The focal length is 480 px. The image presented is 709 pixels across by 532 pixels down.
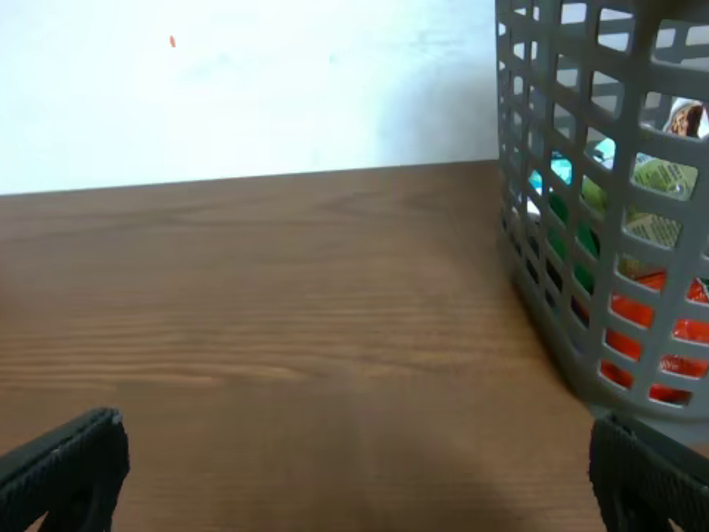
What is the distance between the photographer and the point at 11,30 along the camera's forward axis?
1.731 ft

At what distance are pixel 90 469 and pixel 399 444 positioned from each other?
218mm

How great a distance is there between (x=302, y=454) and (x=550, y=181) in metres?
0.21

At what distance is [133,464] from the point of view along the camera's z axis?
28.0 centimetres

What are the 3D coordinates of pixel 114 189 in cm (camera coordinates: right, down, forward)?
(-31.2, -9.9, 62.1)

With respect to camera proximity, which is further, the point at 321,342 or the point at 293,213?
the point at 293,213

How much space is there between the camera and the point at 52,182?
2.061ft

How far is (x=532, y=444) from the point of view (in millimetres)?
272

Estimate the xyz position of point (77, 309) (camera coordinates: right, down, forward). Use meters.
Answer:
(-0.239, 0.038, 0.413)

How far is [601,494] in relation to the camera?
9.0cm

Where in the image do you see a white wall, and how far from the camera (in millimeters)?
(207, 89), 563 millimeters

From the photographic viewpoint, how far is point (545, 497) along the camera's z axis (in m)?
0.25

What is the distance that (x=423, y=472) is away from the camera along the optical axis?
263 millimetres

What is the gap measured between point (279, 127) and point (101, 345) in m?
0.34

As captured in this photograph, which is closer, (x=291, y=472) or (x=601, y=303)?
(x=601, y=303)

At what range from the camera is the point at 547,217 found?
0.908 feet

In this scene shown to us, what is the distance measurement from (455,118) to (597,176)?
16.01 inches

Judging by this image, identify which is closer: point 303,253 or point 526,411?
point 526,411
